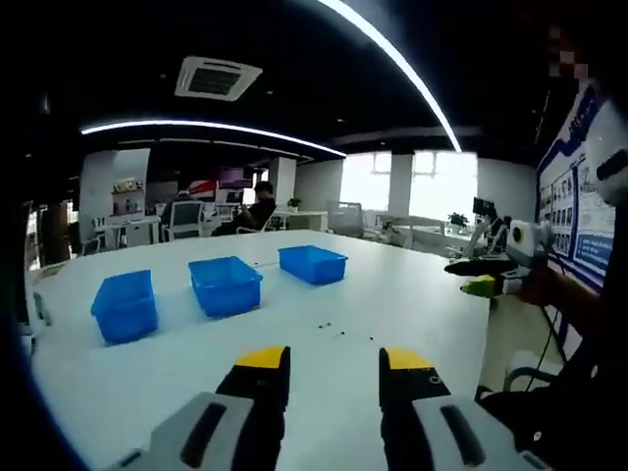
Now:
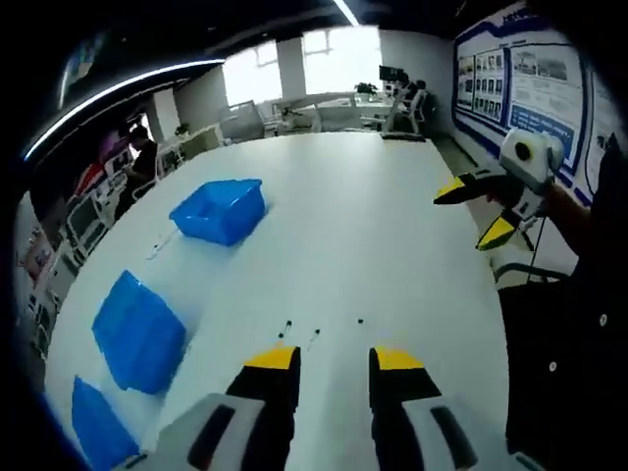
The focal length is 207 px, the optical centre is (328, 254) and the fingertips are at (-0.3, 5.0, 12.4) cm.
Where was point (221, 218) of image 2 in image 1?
[314, 265]
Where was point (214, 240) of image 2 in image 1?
[302, 277]
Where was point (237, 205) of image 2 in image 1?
[328, 263]
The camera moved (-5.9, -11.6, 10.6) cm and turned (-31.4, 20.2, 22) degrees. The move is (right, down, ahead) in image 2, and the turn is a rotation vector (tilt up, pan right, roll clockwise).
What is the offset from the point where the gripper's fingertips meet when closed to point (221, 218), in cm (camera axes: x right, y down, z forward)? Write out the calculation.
Match in image 1: (314, 265)
Lens distortion: too large to triangulate
Estimated depth ≈ 26.1 cm
Right of the camera ≈ -15.2 cm
Down from the camera ≈ -5.2 cm
Offset = (right, down, depth) - fingertips = (-15.2, -5.2, 26.1) - (-0.3, 5.0, 12.4) = (-14.9, -10.2, 13.7) cm
If I closed now, would that point be between the fingertips? no
